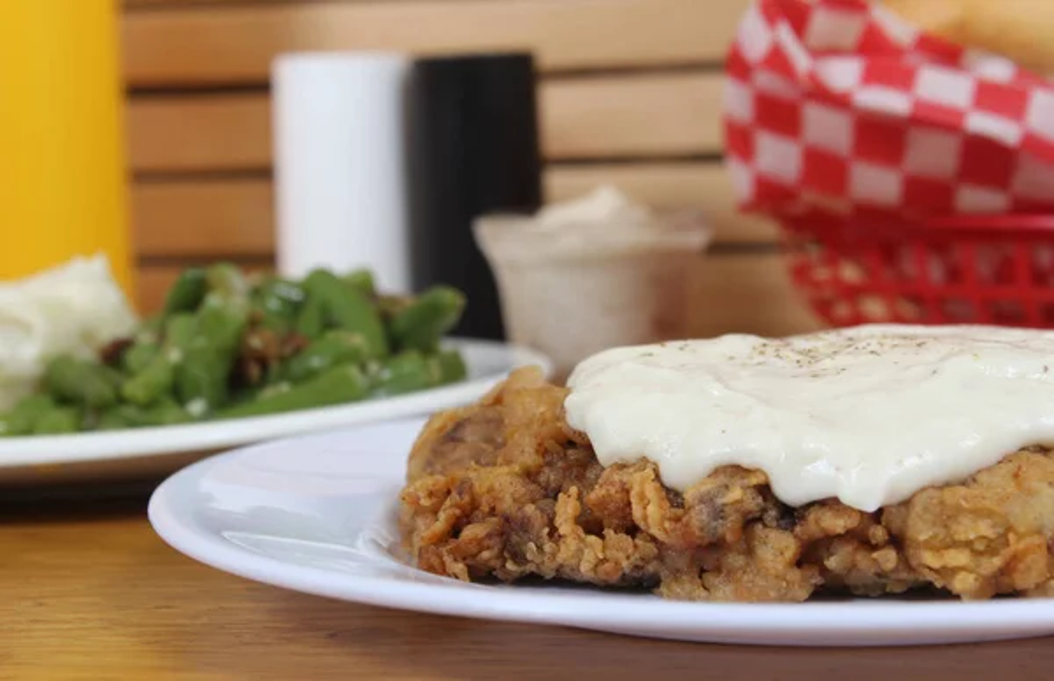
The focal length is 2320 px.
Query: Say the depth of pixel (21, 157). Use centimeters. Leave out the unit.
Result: 83.4
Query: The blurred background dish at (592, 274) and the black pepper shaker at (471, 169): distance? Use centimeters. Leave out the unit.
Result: 10.4
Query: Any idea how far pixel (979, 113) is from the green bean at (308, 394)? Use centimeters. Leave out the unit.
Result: 19.0
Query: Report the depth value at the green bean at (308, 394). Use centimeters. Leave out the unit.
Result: 59.6
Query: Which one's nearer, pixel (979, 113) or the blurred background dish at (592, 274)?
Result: pixel (979, 113)
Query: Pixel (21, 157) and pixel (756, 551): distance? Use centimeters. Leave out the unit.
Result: 46.7
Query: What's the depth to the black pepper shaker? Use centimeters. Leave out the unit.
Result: 80.6
